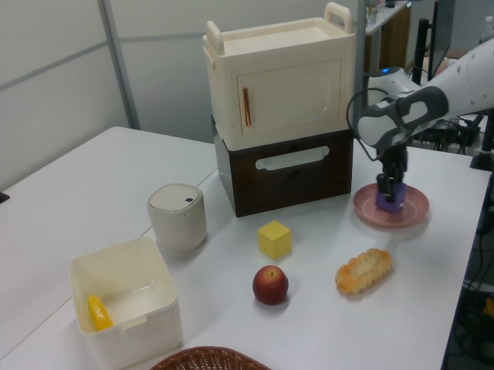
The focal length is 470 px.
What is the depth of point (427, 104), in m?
0.856
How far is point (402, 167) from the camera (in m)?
1.231
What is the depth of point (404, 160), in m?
1.254
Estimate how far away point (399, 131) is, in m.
0.945
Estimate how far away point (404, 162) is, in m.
1.257
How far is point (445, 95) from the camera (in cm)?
83.0
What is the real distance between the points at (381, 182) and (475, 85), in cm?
44.2
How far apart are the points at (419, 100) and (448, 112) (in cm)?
5.7
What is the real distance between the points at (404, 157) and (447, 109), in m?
0.344
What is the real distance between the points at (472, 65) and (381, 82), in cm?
29.7
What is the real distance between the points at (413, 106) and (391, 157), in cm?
29.7
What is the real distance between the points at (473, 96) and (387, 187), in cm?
42.4
